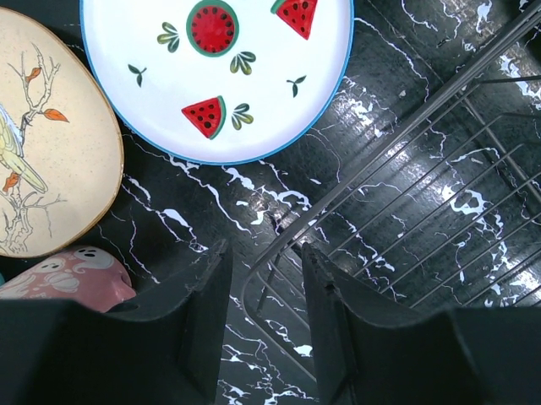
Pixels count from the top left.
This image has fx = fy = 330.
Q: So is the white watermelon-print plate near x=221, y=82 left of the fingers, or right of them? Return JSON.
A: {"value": "left"}
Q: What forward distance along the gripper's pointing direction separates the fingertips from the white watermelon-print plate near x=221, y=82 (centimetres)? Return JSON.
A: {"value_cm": 16.8}
